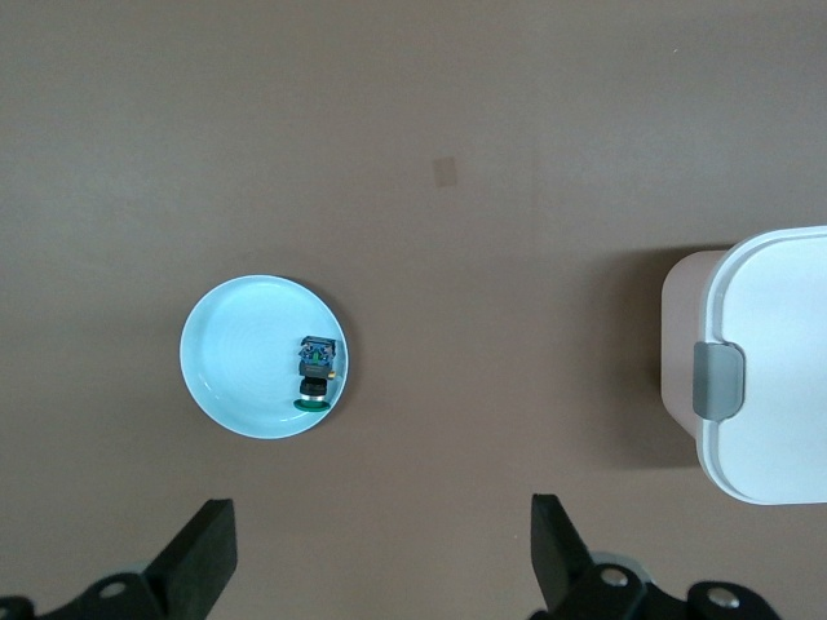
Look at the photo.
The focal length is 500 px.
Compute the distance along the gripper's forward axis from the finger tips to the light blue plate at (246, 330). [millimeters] 394 millimeters
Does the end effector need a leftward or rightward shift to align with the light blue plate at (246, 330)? left
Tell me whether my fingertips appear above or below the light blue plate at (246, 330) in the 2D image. below
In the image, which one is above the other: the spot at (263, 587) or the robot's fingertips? the robot's fingertips
